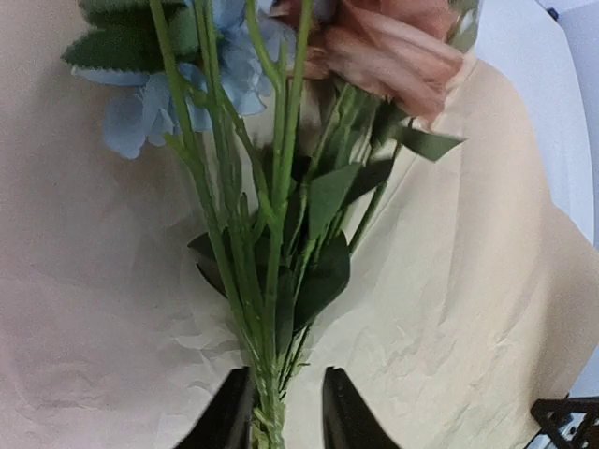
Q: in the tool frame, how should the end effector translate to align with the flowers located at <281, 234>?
0.3 centimetres to the left and 4.2 centimetres up.

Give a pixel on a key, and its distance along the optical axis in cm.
Not in view.

